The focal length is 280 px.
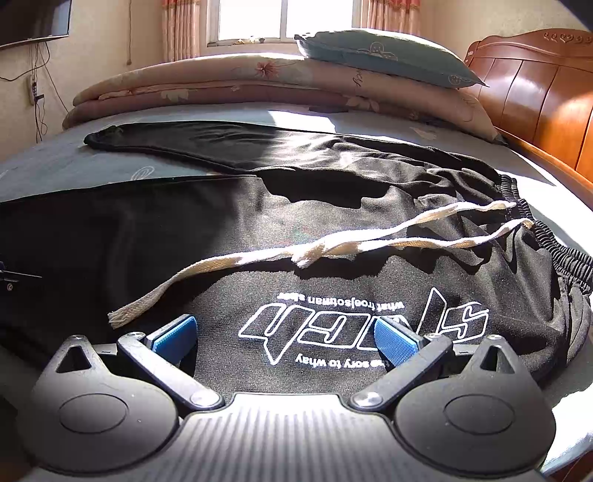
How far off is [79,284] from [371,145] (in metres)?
0.457

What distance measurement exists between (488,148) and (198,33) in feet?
8.323

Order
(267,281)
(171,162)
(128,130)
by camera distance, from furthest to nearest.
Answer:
(128,130) > (171,162) > (267,281)

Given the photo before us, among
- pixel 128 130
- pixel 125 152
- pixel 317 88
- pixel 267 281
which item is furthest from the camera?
pixel 317 88

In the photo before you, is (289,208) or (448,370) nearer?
(448,370)

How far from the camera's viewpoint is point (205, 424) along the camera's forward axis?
4.5 centimetres

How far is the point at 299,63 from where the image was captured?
79.9 centimetres

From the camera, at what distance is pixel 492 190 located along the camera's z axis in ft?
0.894

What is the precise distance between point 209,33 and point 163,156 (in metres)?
2.566

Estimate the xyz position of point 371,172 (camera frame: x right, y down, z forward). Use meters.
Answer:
(0.104, -0.102, 0.324)

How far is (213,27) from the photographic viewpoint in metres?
1.912

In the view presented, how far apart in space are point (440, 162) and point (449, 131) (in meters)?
0.545

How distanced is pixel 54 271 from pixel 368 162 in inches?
15.12

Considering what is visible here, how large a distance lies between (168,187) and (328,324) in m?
0.221

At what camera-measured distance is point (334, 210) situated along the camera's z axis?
24.4 centimetres

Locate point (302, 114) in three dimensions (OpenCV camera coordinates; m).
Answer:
(0.040, -0.371, 0.669)

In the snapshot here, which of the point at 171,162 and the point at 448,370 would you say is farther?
the point at 171,162

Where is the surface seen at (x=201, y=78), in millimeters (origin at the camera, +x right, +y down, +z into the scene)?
(-330, -675, 868)

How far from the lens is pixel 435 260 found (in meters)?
0.189

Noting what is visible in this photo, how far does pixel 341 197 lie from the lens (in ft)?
0.872

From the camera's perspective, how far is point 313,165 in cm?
34.2

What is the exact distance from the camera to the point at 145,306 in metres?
0.150
